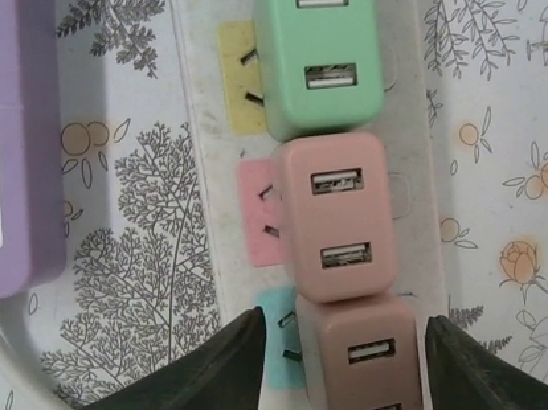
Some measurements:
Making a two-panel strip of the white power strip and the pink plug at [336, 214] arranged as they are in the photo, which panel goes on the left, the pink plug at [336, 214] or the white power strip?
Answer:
the white power strip
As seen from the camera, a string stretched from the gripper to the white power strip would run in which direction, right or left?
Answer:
left
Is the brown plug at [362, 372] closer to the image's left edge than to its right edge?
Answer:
no
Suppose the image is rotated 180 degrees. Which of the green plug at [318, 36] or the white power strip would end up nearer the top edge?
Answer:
the white power strip
